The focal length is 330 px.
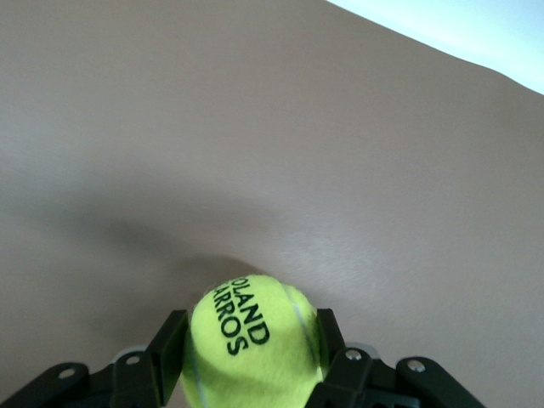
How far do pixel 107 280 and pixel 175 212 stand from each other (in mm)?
58

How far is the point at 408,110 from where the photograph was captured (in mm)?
225

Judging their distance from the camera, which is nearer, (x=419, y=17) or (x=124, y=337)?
(x=124, y=337)

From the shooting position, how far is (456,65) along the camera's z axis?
23.1 centimetres

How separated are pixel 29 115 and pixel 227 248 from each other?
0.487 ft

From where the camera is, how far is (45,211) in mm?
199

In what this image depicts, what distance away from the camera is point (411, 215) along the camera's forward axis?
219 mm

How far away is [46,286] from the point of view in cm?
19.5

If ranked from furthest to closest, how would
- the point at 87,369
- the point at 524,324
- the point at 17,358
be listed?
the point at 524,324 → the point at 17,358 → the point at 87,369

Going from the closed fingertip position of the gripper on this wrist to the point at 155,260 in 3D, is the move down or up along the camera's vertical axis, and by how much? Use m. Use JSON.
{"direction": "up", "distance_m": 0.026}

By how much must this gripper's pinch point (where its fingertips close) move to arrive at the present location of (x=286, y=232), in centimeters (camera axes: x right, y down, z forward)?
(1.9, -4.2, 4.7)

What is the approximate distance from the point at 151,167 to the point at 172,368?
124mm

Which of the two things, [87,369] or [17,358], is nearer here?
[87,369]

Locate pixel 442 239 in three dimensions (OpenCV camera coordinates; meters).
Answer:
(0.113, 0.023, 0.220)

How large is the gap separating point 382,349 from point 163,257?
0.495ft

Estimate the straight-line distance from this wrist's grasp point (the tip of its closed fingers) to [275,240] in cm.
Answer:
6.0

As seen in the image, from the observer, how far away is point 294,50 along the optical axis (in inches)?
8.73

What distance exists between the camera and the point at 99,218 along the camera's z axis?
0.201 m

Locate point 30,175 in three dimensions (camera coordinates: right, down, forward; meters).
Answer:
(-0.149, -0.018, 0.199)

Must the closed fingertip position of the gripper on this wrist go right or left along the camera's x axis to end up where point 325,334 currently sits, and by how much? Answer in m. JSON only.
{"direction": "right", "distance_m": 0.032}

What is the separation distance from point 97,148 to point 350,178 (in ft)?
0.534

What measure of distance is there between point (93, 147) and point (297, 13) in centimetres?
16.2

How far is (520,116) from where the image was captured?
0.232 meters

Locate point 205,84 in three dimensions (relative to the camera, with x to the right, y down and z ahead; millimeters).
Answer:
(-45, -79, 214)

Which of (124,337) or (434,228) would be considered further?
(434,228)

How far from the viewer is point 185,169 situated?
0.208m

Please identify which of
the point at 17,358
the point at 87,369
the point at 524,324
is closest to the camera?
the point at 87,369
